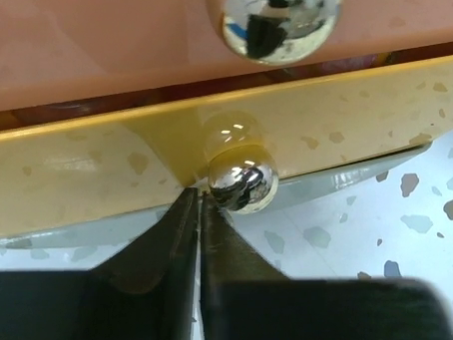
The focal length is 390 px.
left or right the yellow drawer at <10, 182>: left
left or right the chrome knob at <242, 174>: right
